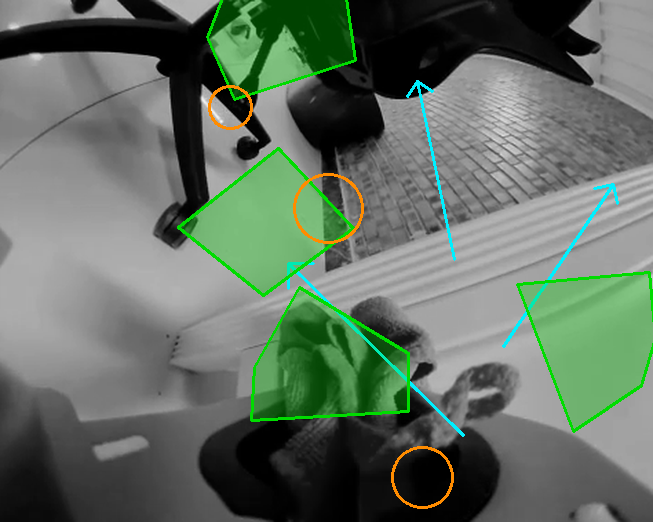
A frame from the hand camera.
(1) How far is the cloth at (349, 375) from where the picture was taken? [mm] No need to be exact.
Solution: 76 millimetres.
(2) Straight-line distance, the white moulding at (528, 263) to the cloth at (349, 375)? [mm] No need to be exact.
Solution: 125 millimetres.
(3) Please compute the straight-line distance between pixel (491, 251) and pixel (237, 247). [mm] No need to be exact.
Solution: 458 millimetres.
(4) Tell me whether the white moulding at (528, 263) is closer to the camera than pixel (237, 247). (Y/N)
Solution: Y.
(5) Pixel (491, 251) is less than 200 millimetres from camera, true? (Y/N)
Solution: Y.
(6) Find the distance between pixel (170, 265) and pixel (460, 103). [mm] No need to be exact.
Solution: 1879 millimetres.
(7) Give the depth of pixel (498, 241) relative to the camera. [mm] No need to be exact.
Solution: 112 millimetres.
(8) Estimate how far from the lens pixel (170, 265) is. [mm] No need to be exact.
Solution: 299 millimetres.
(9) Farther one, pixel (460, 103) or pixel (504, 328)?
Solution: Pixel (460, 103).
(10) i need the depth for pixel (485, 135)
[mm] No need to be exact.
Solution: 839 millimetres.
